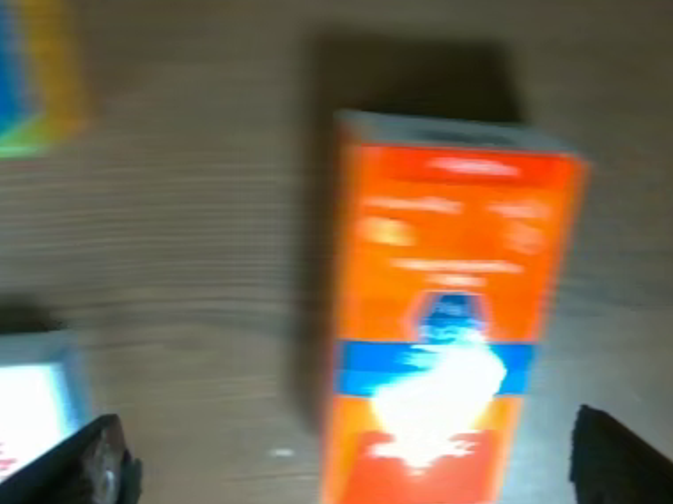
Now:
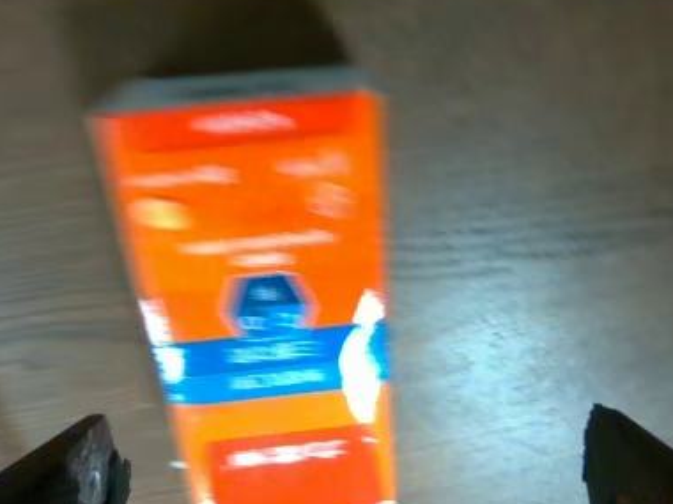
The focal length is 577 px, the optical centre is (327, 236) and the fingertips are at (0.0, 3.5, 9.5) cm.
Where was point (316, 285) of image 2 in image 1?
[494, 307]
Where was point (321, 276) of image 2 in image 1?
[500, 300]
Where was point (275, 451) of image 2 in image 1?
[411, 446]
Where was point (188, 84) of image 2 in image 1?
[418, 124]
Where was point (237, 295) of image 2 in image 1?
[426, 306]
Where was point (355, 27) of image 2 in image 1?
[540, 98]
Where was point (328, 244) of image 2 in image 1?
[514, 275]
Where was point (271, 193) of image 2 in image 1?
[481, 227]
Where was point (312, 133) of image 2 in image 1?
[525, 183]
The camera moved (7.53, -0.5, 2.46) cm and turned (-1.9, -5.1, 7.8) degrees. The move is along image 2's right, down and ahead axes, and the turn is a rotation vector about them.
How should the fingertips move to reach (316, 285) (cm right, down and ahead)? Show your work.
Match in image 1: (494, 307)
Lens distortion: small
Without the rotation = (494, 307) rotated by (1.9, 5.1, -7.8) degrees = (558, 262)
Disparity in x = 558 - 316 = 242 px
Pixels from centre = 558 - 327 = 231 px
Depth = (focal length · move right - pixels from centre · move ahead) / disparity = (577 · 7.53 - 231 · 2.46) / 242 = (4344.81 - 568.26) / 242 = 3776.55 / 242 = 15.6 cm
Right of the camera = (x - centre x) · depth / focal length = (316 - 327) · 15.6 / 577 = -0.3 cm
Down from the camera = (y - centre y) · depth / focal length = (285 - 236) · 15.6 / 577 = 1.3 cm
From the fingertips = (right, down, depth) - fingertips = (-0.3, 1.3, 15.6) - (0.0, 3.5, 9.5) = (-0.3, -2.2, 6.1) cm
Between the fingers? no
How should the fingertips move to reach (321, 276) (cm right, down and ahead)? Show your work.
Match in image 1: (500, 300)
Lens distortion: small
Without the rotation = (500, 300) rotated by (1.9, 5.1, -7.8) degrees = (563, 254)
Disparity in x = 563 - 321 = 242 px
Pixels from centre = 563 - 327 = 236 px
Depth = (focal length · move right - pixels from centre · move ahead) / disparity = (577 · 7.53 - 236 · 2.46) / 242 = (4344.81 - 580.56) / 242 = 3764.25 / 242 = 15.6 cm
Right of the camera = (x - centre x) · depth / focal length = (321 - 327) · 15.6 / 577 = -0.2 cm
Down from the camera = (y - centre y) · depth / focal length = (276 - 236) · 15.6 / 577 = 1.1 cm
From the fingertips = (right, down, depth) - fingertips = (-0.2, 1.1, 15.6) - (0.0, 3.5, 9.5) = (-0.2, -2.4, 6.1) cm
Between the fingers? no
